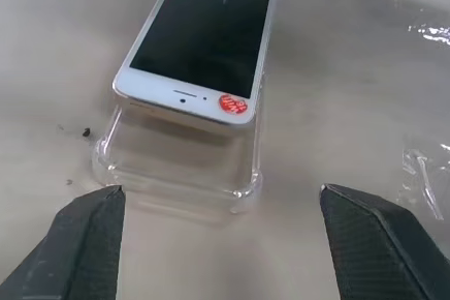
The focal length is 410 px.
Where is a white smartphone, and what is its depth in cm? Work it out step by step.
Position in the image: (191, 68)
Edges: (141, 31), (263, 61)
Apparent size = √((263 − 141)² + (61 − 31)²) = 126 px
True size ≈ 5.5 cm
Depth = focal length × true size / apparent size = 410 × 5.5 / 126 = 17.9 cm
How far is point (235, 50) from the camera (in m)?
0.179
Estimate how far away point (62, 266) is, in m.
0.065
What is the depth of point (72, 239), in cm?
7.1
